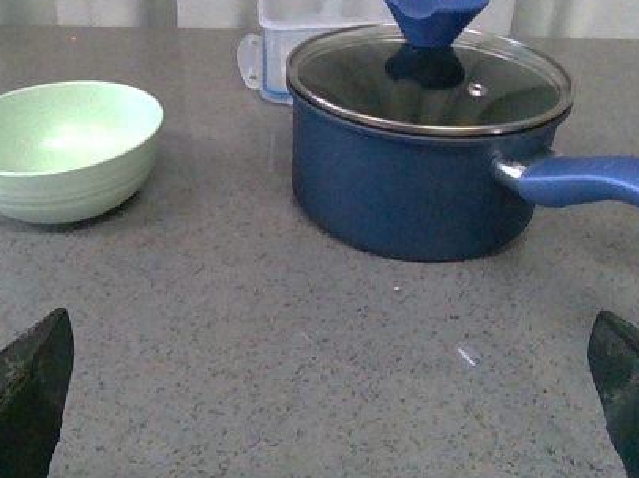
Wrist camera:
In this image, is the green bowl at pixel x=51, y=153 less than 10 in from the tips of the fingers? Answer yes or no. No.
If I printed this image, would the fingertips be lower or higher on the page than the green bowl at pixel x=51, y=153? Lower.
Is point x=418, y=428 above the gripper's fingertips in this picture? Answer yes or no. No.
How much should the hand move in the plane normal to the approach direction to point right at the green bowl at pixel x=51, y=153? 6.5 in left, 5.4 in down.
